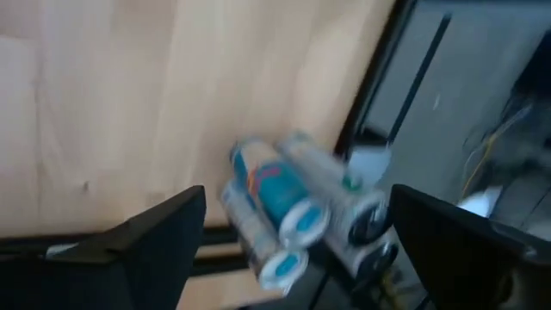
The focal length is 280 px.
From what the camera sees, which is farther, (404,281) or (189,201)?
(404,281)

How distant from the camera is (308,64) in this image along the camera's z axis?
0.334 m

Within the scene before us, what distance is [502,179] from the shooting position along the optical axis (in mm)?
3004

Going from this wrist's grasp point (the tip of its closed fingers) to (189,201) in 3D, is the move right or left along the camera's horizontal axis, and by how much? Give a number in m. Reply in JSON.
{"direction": "left", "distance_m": 0.037}

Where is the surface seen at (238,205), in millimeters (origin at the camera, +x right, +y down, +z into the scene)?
(-36, 56, 314)

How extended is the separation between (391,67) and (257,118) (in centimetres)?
19.5

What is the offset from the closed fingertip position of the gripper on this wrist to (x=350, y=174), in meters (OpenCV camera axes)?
(0.070, 0.001, 0.173)

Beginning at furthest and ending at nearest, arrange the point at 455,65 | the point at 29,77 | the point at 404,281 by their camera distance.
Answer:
the point at 404,281, the point at 455,65, the point at 29,77

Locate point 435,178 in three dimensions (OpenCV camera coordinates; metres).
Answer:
(1.451, 0.206, 2.461)

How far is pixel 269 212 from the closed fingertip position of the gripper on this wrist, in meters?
0.161

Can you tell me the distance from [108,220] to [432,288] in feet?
1.077

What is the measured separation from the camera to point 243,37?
28.6 cm

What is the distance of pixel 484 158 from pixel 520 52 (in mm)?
1013

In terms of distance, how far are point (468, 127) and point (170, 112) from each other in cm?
268.7

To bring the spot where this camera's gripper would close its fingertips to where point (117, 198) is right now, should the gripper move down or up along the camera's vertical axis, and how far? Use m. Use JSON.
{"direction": "down", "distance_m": 0.029}

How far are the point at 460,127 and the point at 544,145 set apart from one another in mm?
1555

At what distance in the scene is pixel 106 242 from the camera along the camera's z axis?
2.58 inches

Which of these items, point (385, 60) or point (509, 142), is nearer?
point (385, 60)

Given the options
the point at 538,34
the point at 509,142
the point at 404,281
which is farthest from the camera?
the point at 404,281

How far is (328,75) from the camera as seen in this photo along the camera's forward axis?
0.354 m

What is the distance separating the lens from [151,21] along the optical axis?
0.245 metres

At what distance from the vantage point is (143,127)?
0.284 metres

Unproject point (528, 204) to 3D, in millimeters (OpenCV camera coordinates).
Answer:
(3212, 614, 3462)

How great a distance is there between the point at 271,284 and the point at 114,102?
0.234 metres

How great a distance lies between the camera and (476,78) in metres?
2.045

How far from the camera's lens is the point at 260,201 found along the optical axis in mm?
278

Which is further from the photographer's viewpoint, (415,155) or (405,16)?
(415,155)
